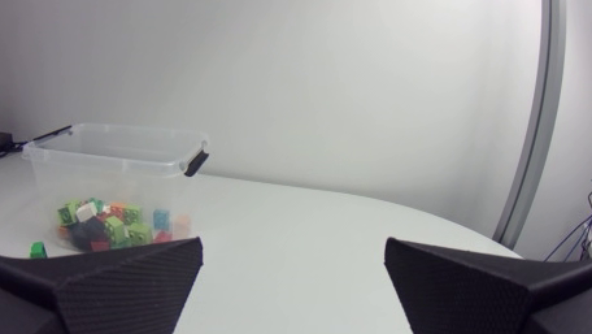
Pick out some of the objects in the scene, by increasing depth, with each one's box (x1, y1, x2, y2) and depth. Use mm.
- clear plastic storage box: [23, 123, 208, 251], 331 mm
- white toy block: [75, 203, 96, 222], 349 mm
- green toy block: [123, 204, 142, 225], 349 mm
- blue toy block: [153, 209, 170, 231], 352 mm
- green toy block: [104, 216, 127, 247], 359 mm
- green toy block: [127, 222, 152, 246], 363 mm

